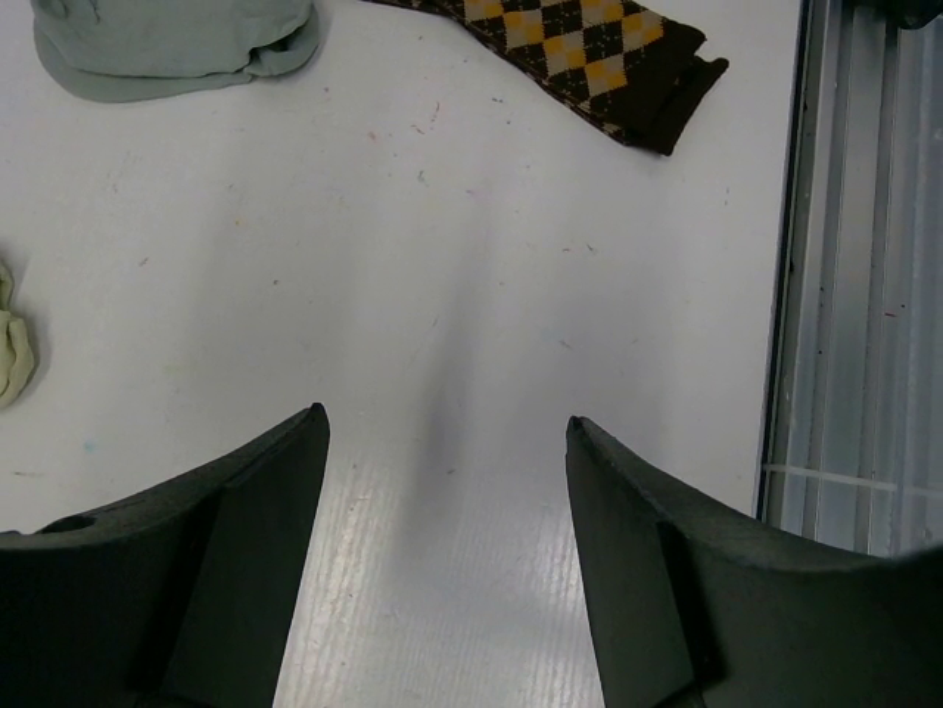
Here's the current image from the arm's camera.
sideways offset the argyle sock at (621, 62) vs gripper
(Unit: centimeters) Right by 9.3 centimetres.
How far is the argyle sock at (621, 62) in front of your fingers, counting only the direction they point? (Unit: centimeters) 27.5 centimetres.
